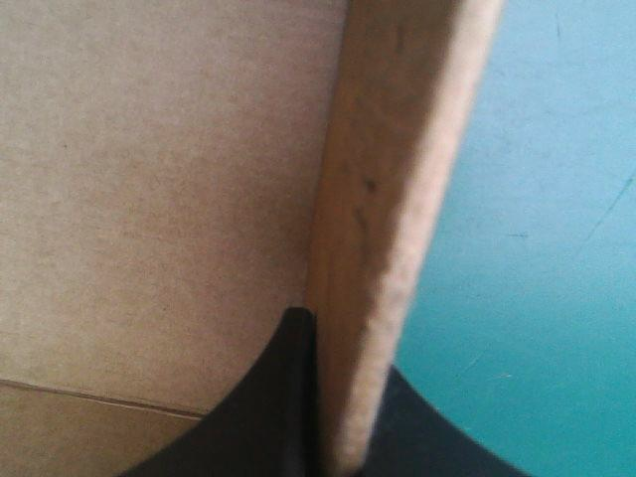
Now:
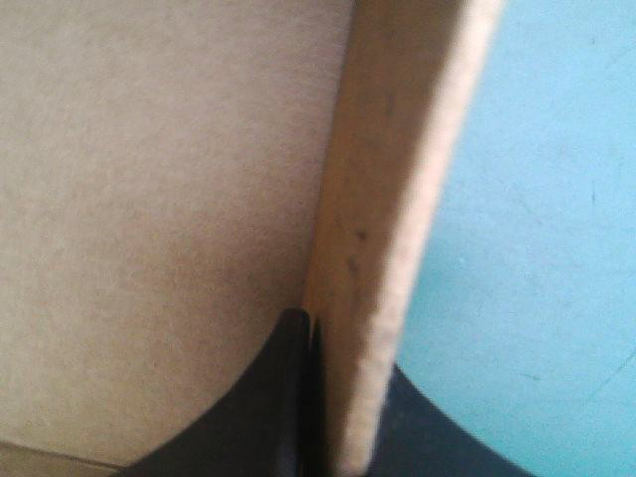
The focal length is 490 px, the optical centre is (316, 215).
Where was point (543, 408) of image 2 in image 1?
[535, 263]
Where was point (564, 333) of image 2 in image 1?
[548, 186]
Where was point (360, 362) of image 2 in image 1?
moved
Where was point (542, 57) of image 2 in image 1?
out of view
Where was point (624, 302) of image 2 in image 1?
[608, 142]
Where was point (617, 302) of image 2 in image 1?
[600, 143]
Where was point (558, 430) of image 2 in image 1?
[554, 281]
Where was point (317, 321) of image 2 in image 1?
moved
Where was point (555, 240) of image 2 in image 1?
[526, 92]
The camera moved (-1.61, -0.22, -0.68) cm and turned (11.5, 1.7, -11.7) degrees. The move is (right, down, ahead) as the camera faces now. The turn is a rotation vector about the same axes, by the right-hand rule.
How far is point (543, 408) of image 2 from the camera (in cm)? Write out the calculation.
In image 1: (535, 263)
Lens distortion: small
Corrected for the turn = (535, 263) rotated by (-11.5, -1.7, 11.7) degrees = (503, 408)
Shift in x = 503 - 543 = -40 px
Pixels from centre = 503 - 316 = 187 px
Depth = (focal length × move right - pixels from centre × move ahead) / shift = (490 × (-1.61) - 187 × (-0.68)) / (-40) = (-788.9 - (-127.16)) / (-40) = -661.74 / (-40) = 16.5 cm
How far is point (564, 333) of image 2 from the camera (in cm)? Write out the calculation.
In image 1: (548, 186)
Lens distortion: small
Corrected for the turn = (548, 186) rotated by (-11.5, -1.7, 11.7) degrees = (525, 331)
Shift in x = 525 - 564 = -39 px
Pixels from centre = 525 - 316 = 209 px
Depth = (focal length × move right - pixels from centre × move ahead) / shift = (490 × (-1.61) - 209 × (-0.68)) / (-39) = (-788.9 - (-142.12)) / (-39) = -646.78 / (-39) = 16.6 cm
